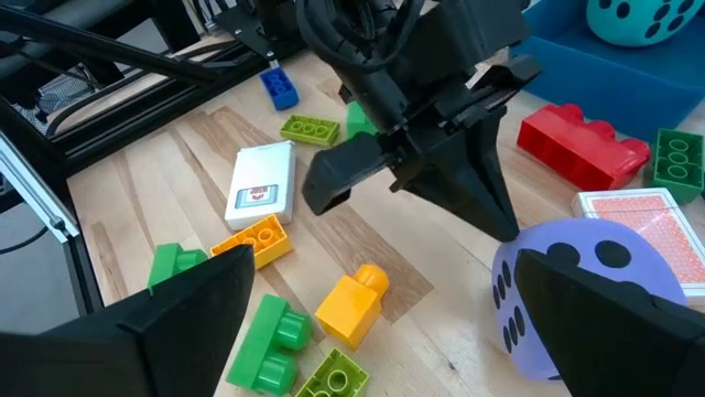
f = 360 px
(1) Give me the side offset to the purple die, measured from the fingertips. (Unit: centimeters) Count left as positive.
Solution: -12.5
(2) How far should the end effector advance along its axis to be level with the purple die (centimeters)?
Solution: 8.8
